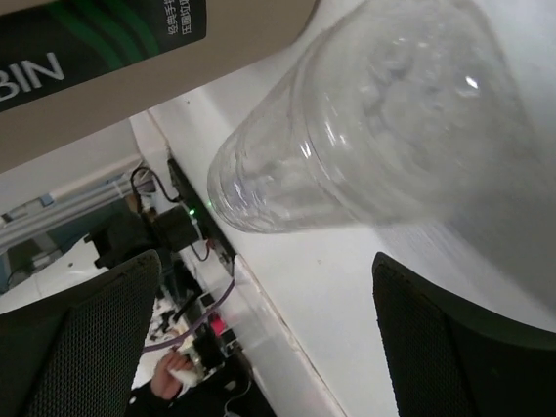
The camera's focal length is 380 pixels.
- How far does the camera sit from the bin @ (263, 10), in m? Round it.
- About 0.15 metres
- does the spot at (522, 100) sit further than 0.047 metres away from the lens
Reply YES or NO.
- YES
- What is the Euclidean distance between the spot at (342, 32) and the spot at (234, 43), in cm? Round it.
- About 7 centimetres
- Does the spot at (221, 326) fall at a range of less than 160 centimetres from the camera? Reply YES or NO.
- YES
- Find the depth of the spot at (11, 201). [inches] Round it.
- About 30 inches
